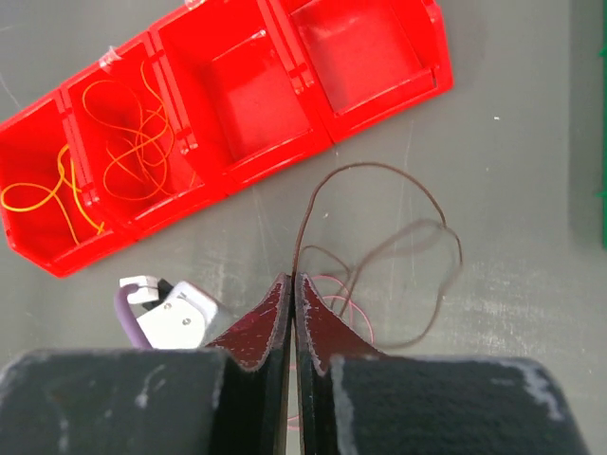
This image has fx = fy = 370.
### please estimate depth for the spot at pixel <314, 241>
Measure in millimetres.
It's 387 mm away.

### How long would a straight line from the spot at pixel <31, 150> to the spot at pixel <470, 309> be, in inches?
That's roughly 20.7 in.

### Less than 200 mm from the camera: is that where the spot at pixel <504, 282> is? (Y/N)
N

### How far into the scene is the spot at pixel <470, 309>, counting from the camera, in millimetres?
About 342 mm.

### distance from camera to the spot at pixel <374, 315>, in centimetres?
Roughly 36.5 cm from the viewpoint.

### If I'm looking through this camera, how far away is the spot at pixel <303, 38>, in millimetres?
The spot at pixel <303, 38> sits about 403 mm away.

